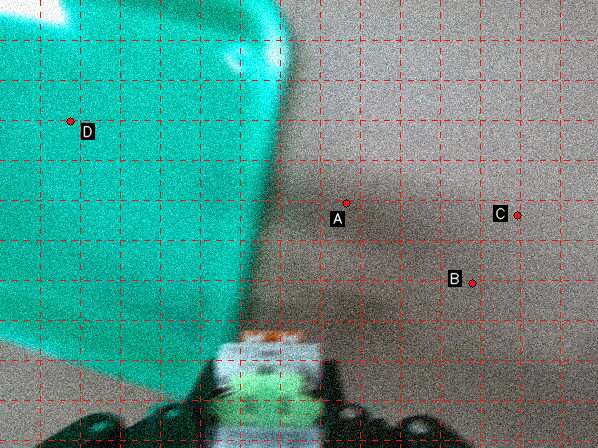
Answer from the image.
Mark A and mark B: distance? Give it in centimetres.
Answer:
Estimated: 9.3 cm.
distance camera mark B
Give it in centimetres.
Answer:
Maybe 24.3 cm.
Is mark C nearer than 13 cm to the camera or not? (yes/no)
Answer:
no
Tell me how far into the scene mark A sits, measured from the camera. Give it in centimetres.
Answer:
It's about 24.6 cm away.
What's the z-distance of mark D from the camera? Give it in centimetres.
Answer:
I'd estimate 26.5 cm.
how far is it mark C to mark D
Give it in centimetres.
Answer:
Looks like 29.4 cm.
